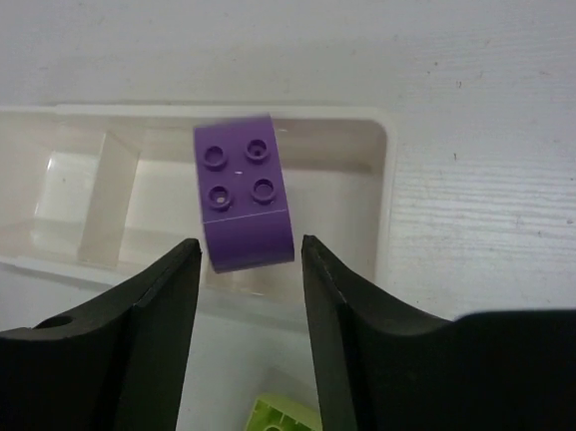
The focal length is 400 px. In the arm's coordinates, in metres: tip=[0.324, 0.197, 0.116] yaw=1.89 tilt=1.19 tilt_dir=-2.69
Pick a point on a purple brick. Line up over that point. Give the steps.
Purple brick: at (244, 193)
Where the gripper would land: (250, 245)
Offset right in the image ≈ 0.002 m
Offset up in the image ≈ 0.017 m
Image right, in the arm's axes = (cos(yaw), sin(yaw)) = (cos(1.89), sin(1.89)) = (-0.314, 0.949)
Image up, in the arm's axes = (-sin(yaw), cos(yaw)) = (-0.949, -0.314)
Move = offset right · image right + offset up · image up = 0.002 · (-0.314, 0.949) + 0.017 · (-0.949, -0.314) = (-0.017, -0.003) m
Target = tip + move = (0.324, 0.197) + (-0.017, -0.003) = (0.307, 0.194) m
Length of the move = √((-0.017)² + (-0.003)²) = 0.017 m
Lined up to begin with (within 0.02 m)? 0.017 < 0.02, so yes
